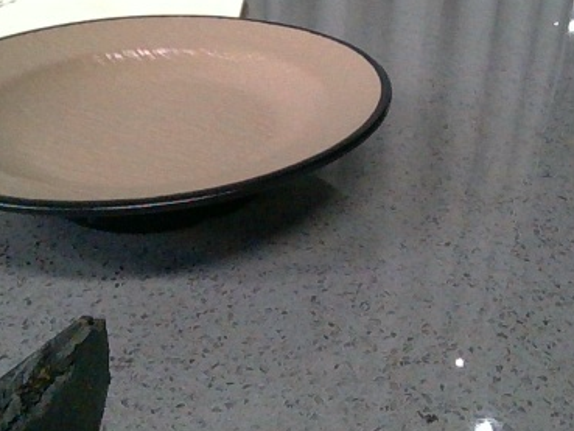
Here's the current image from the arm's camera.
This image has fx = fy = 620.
<question>Where's the plate at pixel 133,103 relative to the claw, left or right?</question>
<answer>left</answer>
<question>What's the remaining forward stroke to the plate at pixel 133,103, in cm?</question>
<answer>24.1 cm</answer>
